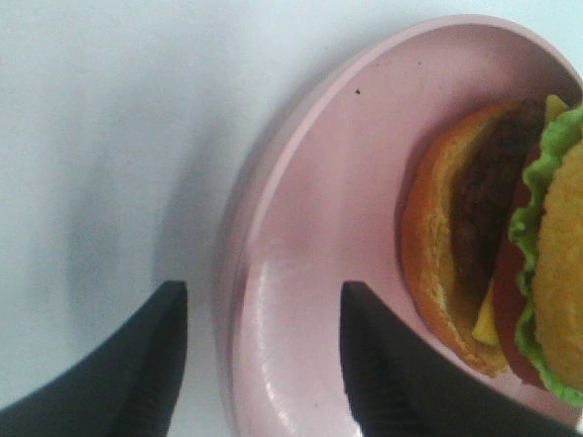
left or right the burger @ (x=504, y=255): Right.
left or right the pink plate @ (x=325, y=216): Right.
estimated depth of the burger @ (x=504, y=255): 15.6 centimeters.
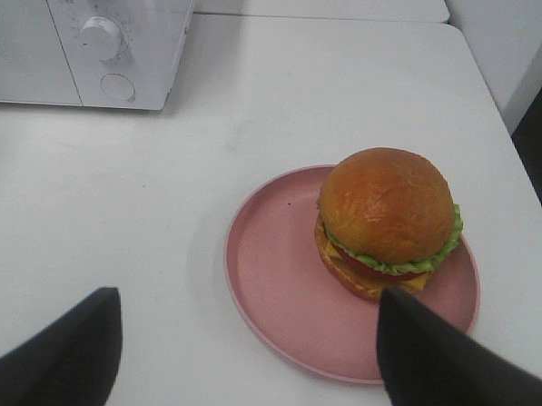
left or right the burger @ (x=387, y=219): Right.
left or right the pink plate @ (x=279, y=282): Right.
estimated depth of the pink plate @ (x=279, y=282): 38.9 centimeters.
